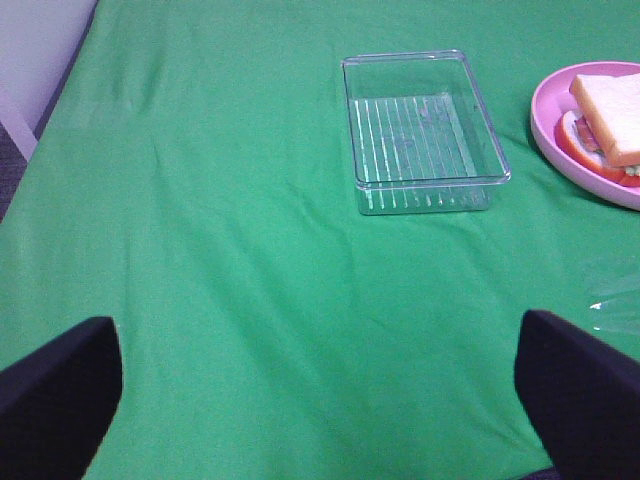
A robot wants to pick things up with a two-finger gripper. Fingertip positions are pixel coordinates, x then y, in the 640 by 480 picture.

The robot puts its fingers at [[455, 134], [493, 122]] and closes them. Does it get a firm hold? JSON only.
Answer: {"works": true}

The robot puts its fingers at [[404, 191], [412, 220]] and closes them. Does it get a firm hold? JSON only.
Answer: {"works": false, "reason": "blocked"}

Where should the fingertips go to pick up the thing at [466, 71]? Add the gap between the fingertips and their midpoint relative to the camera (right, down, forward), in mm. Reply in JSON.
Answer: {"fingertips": [[451, 137], [507, 141]], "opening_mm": 53, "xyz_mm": [159, -78, 489]}

